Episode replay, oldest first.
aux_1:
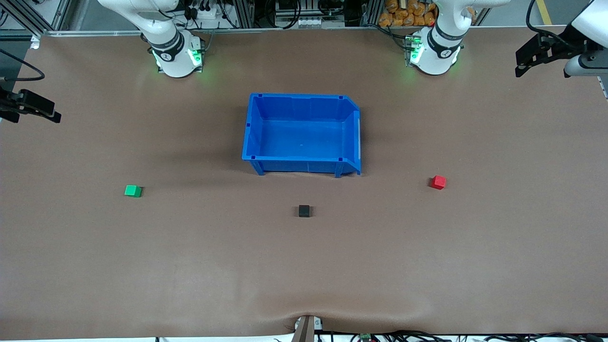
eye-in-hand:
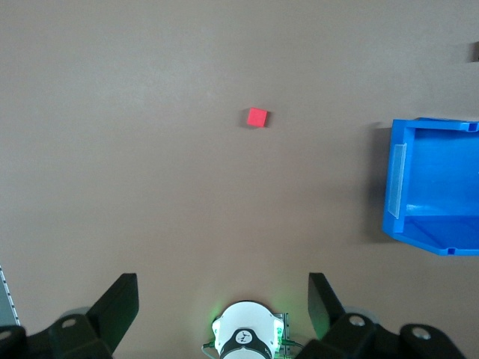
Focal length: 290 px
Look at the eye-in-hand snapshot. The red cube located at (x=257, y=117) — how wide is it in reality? Roughly 3.9 cm
